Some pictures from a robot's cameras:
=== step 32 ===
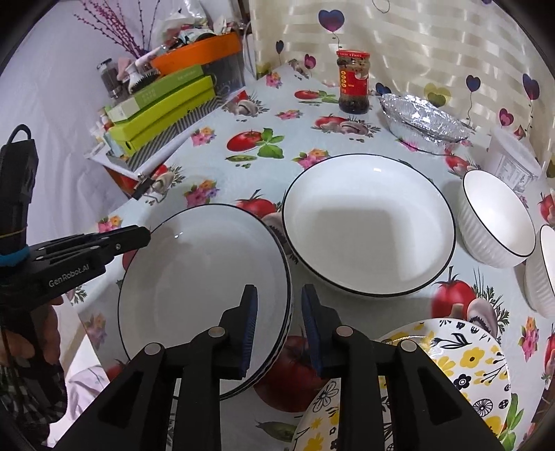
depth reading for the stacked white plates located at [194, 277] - 7in
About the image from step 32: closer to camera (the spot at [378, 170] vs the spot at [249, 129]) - The spot at [378, 170]
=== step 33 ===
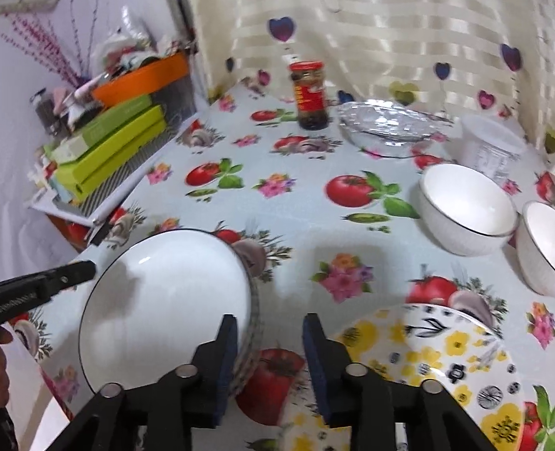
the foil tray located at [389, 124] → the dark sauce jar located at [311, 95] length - 6in
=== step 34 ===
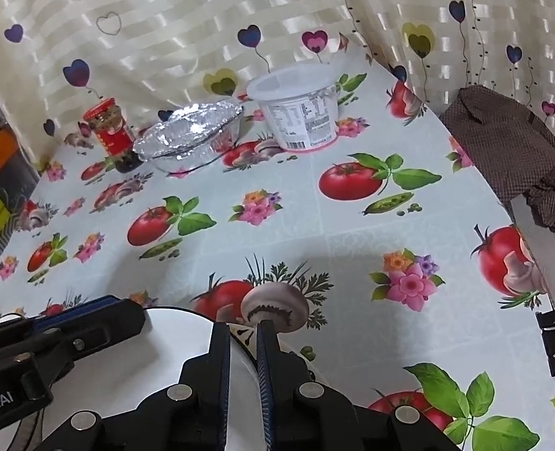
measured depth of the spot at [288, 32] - 20in
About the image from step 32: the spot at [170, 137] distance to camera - 17in
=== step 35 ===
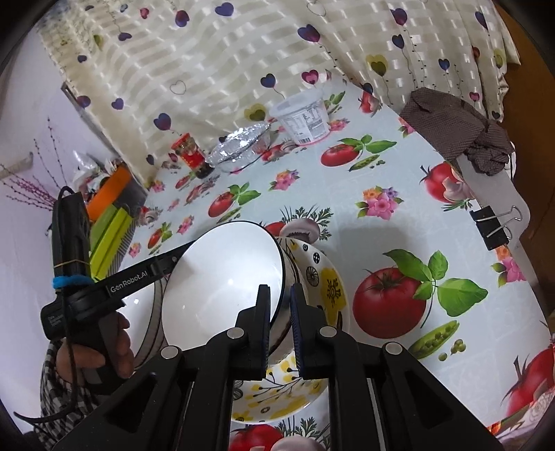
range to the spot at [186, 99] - 20in
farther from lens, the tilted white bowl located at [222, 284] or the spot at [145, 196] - The spot at [145, 196]
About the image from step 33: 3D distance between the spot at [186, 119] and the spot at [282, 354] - 29in
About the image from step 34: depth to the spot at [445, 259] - 9in
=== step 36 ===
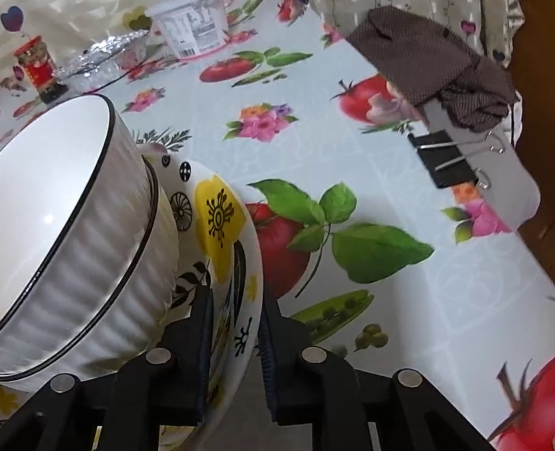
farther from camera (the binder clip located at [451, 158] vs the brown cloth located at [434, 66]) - The brown cloth
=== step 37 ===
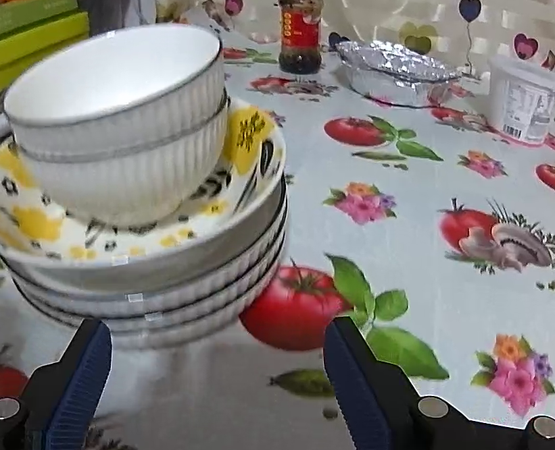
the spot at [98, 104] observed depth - 9in
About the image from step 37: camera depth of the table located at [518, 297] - 10in
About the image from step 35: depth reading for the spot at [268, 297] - 4in
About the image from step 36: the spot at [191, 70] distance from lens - 14in
